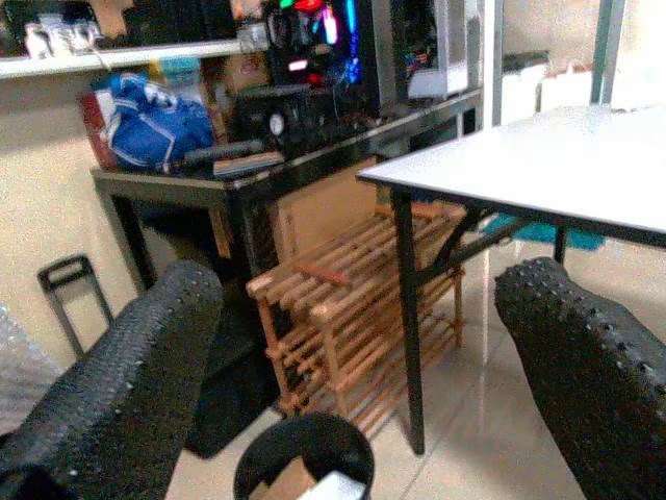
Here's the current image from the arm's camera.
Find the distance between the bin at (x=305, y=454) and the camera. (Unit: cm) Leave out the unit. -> 82.4
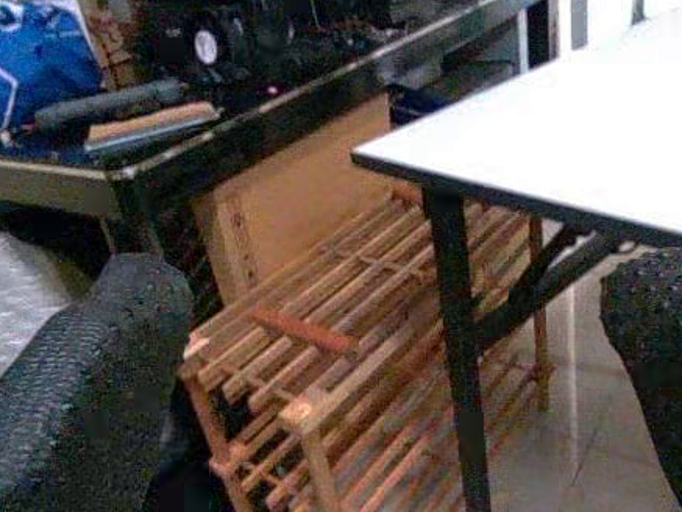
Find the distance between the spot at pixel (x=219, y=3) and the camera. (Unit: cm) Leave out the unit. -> 98.4
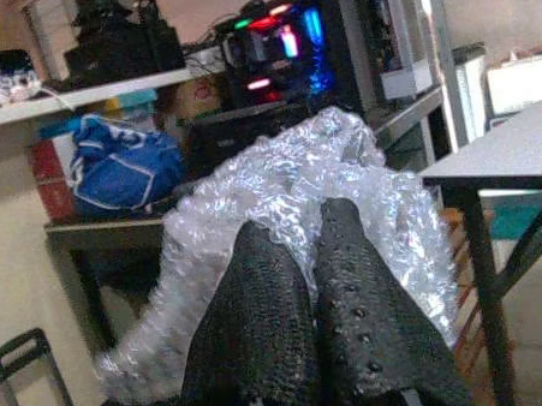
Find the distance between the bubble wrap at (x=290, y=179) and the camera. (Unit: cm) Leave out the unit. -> 11.0
